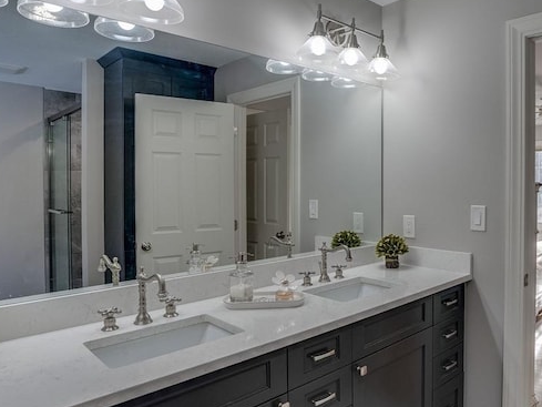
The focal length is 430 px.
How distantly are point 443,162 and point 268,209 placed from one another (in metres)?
0.98

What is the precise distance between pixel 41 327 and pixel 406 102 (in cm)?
207

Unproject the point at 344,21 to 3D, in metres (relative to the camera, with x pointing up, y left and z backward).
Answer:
(1.00, -0.40, -2.37)

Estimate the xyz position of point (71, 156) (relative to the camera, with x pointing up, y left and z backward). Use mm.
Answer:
(160, 683, -1552)

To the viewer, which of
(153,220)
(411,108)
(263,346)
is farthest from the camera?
(411,108)

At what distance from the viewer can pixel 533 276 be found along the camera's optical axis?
6.82ft

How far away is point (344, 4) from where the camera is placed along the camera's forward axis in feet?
7.75

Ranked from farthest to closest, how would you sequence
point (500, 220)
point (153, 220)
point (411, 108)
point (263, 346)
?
point (411, 108) > point (500, 220) > point (153, 220) > point (263, 346)

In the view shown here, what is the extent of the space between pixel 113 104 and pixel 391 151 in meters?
1.57

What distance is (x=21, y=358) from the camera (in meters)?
1.24

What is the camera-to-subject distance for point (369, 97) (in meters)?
2.58

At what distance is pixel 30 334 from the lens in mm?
1422

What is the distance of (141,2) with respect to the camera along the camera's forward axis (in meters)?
1.52

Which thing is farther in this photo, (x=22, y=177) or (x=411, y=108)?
(x=411, y=108)

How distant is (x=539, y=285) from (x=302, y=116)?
3.38 meters

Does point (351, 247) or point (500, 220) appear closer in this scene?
point (500, 220)

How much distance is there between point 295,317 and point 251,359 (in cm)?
30

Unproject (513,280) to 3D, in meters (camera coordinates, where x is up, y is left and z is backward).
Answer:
(-0.37, -1.17, -2.02)

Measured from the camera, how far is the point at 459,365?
217 cm

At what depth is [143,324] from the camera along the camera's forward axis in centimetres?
149

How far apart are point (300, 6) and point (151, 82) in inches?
35.6

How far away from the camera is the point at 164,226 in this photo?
5.86ft

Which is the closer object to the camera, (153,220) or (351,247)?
(153,220)
